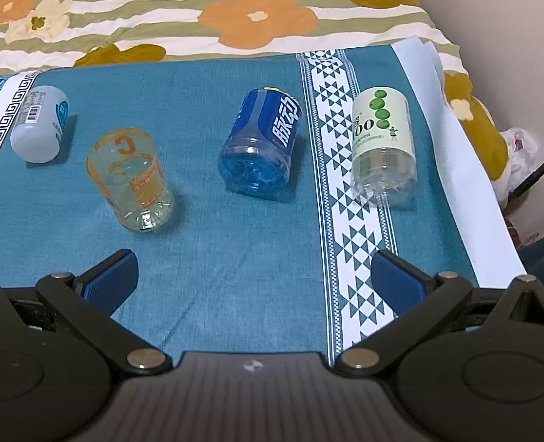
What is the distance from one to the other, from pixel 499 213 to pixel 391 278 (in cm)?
22.0

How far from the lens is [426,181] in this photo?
355 mm

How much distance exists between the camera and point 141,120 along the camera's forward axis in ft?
1.28

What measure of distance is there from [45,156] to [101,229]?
118mm

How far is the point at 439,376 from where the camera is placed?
53mm

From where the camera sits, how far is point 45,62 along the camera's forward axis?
72.6cm

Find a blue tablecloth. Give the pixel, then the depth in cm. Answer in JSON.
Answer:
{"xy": [226, 257], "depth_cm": 31.9}

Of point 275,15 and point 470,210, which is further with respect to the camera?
point 275,15

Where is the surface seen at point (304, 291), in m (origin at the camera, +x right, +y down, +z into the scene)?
(0.028, 0.060, 0.304)

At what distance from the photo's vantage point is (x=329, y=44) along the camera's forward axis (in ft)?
2.42

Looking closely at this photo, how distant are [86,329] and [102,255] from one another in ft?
0.90

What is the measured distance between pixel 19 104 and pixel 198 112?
274 mm

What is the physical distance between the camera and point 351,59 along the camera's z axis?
17.91 inches

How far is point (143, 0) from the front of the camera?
0.83 m

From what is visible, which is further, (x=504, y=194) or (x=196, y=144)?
(x=504, y=194)

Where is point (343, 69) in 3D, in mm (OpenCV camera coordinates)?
(96, -194, 438)

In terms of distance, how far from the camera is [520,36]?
639mm

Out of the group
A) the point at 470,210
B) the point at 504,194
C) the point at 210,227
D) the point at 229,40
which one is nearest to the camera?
the point at 470,210
